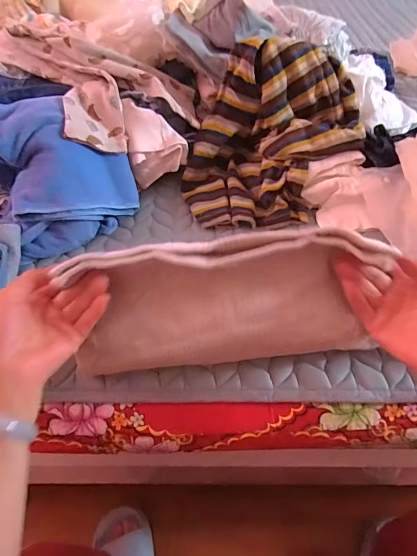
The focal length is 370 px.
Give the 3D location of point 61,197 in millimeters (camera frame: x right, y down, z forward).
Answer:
(-196, -108, 495)

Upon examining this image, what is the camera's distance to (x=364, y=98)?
0.603 metres

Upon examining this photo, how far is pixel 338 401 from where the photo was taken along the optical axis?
0.403 m

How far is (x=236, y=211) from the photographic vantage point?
0.549 meters

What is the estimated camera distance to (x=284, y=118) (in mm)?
575

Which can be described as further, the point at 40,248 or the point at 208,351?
the point at 40,248

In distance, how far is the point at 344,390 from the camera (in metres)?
0.404

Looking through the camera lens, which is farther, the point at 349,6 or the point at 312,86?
the point at 349,6

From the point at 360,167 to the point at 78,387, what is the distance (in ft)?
1.619

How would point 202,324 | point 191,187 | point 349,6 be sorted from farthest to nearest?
point 349,6, point 191,187, point 202,324

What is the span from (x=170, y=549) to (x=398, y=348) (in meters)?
0.658

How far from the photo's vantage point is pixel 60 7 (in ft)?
2.787

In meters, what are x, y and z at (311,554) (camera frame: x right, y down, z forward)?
(0.206, 0.556, 0.745)

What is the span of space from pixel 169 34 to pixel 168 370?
0.480m

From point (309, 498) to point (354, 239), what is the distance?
686 mm

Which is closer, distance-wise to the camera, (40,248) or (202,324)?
(202,324)

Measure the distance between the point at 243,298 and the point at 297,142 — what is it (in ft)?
1.029

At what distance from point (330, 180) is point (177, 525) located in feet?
2.359

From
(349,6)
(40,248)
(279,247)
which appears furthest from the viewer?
(349,6)

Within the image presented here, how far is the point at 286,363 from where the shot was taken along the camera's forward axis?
0.422m

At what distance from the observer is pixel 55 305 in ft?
1.192

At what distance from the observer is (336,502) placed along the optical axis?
768mm

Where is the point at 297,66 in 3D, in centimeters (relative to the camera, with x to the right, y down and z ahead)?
(13.2, -31.1, 54.6)
